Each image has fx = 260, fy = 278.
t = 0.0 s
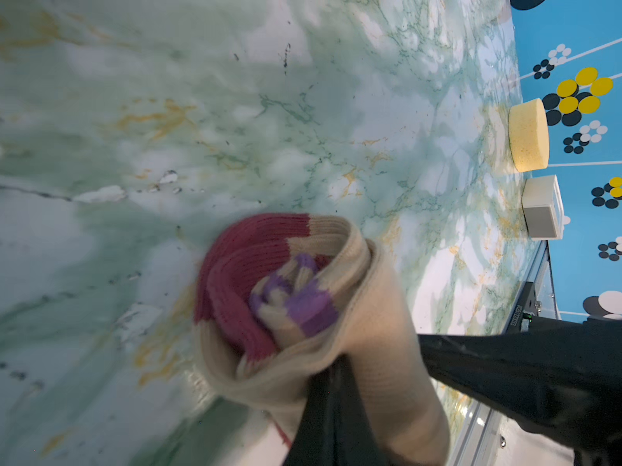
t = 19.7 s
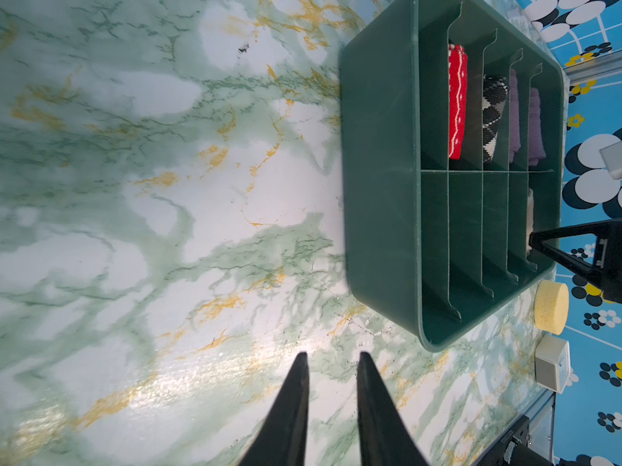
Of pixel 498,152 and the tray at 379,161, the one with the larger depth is pixel 498,152.
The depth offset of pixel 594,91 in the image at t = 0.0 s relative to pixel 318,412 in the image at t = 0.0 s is 35 centimeters.
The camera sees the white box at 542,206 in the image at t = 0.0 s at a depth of 39 centimeters.
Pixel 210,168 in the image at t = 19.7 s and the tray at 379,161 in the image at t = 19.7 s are 11 centimeters apart.
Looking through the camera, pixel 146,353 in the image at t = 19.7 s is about 16 centimeters away.
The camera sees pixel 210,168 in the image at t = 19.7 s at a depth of 17 centimeters.
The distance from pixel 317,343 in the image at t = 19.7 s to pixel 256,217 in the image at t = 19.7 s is 12 centimeters.
